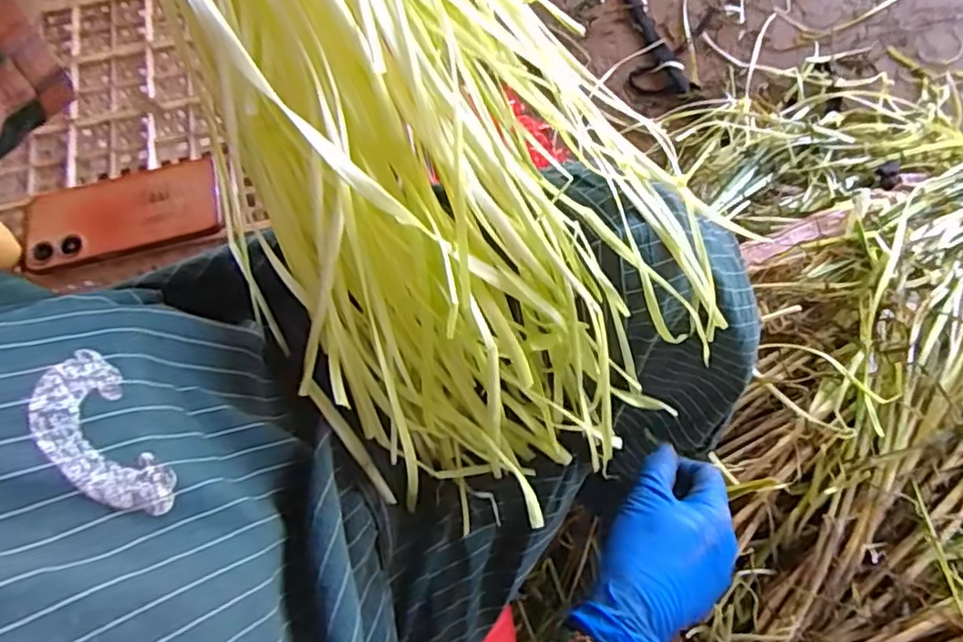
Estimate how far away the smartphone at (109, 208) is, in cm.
54.7
